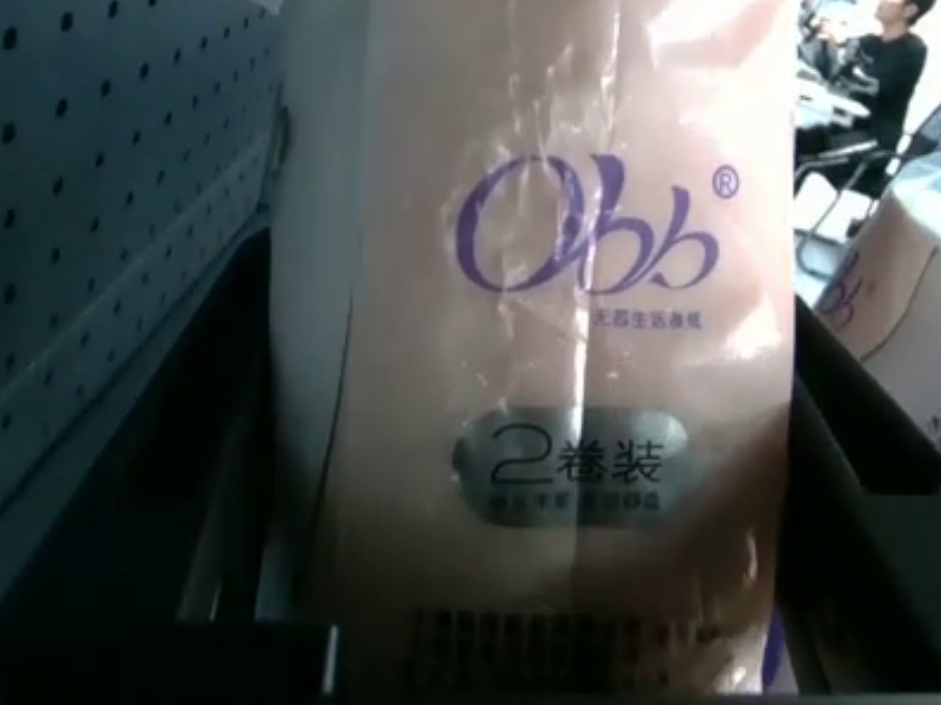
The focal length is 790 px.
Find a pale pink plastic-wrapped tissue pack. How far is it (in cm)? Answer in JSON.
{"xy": [532, 215], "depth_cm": 6.5}
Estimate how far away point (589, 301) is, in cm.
6.6
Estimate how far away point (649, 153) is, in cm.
6.5
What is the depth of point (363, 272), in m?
0.065
